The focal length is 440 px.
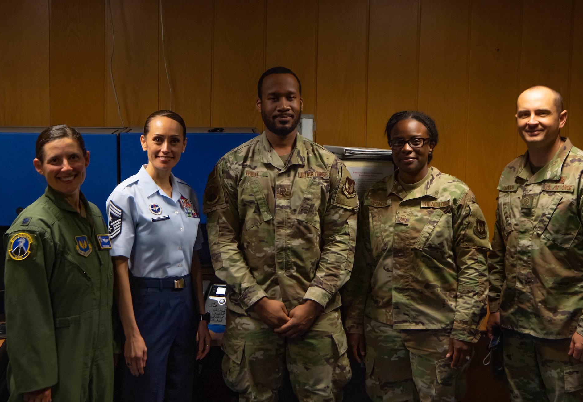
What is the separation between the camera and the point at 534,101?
1780 mm

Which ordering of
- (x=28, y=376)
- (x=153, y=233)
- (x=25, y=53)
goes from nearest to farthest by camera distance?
(x=28, y=376), (x=153, y=233), (x=25, y=53)

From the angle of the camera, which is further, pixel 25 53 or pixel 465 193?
pixel 25 53

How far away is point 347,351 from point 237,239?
689 mm

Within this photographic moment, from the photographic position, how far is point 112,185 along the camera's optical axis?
198 cm

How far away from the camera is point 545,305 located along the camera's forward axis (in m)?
1.71

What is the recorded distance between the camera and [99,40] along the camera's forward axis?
2363 millimetres

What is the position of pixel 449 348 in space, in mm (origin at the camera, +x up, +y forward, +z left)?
(-560, 1675, -598)

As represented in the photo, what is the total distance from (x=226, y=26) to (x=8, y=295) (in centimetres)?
175

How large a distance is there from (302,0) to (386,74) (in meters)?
0.63

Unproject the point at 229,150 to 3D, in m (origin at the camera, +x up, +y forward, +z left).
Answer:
(0.23, 2.05, 0.29)

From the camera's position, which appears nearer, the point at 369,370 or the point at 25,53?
the point at 369,370

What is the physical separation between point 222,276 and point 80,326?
1.59 feet

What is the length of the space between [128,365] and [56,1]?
192cm

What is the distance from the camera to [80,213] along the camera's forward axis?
1.47 meters

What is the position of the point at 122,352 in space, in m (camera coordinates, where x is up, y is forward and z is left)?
(-0.55, 1.62, 0.61)

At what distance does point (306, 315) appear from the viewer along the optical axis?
1.59 meters

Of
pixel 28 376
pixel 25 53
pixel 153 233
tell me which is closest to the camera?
pixel 28 376

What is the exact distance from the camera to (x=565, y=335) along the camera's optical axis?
1673 millimetres

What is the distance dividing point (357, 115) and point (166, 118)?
48.4 inches

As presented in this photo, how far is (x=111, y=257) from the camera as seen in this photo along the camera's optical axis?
155cm

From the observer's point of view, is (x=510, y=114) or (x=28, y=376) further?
(x=510, y=114)

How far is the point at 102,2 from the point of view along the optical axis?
235 cm
